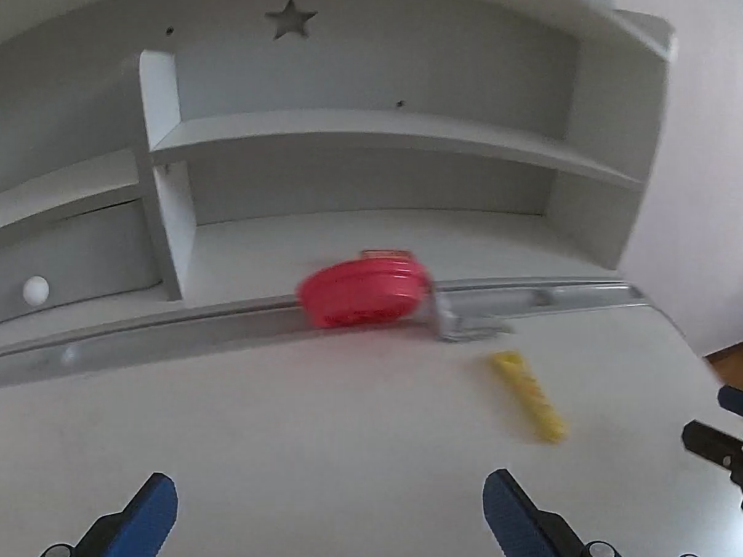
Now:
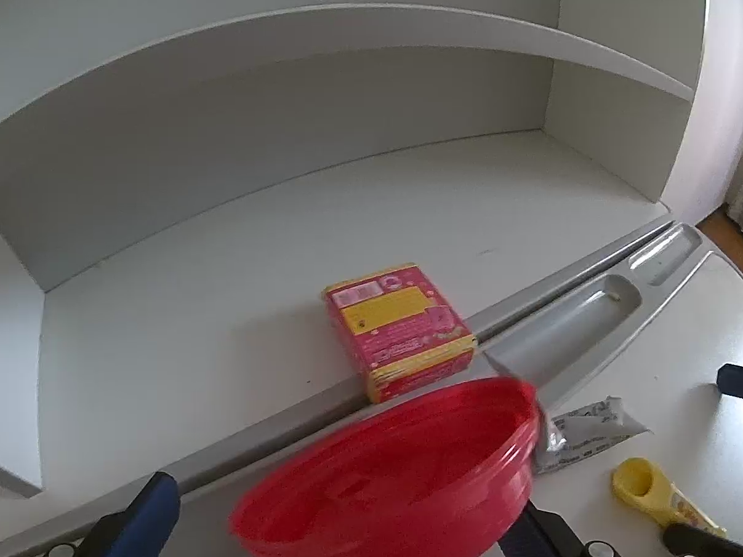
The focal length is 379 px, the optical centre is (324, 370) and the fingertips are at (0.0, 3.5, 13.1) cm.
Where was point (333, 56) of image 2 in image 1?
[403, 146]
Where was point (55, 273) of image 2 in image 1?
[206, 217]
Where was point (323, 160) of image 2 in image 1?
[386, 204]
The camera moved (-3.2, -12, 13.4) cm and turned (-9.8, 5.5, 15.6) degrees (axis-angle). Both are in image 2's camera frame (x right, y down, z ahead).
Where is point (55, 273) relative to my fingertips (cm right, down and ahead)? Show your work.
Match in image 1: (206, 217)
Lens distortion: noticeable, but triangulation still works here
Corrected for the turn = (206, 217) rotated by (9.8, -5.5, -15.6) degrees = (101, 177)
Parallax in y = 177 − 273 = -96 px
Pixels from centre = 177 − 370 = -193 px
Depth = (focal length × move down − pixels from centre × move ahead) / parallax = (379 × (-12) − (-193) × 13.4) / (-96) = (-4548 − (-2586.2)) / (-96) = -1961.8 / (-96) = 20.4 cm
Right of the camera ≈ -18.4 cm
Down from the camera ≈ -6.6 cm
From the fingertips = (right, down, depth) − fingertips = (-18.4, -6.6, 20.4) − (0.0, 3.5, 13.1) = (-18.4, -10.1, 7.3) cm
Between the fingers? no
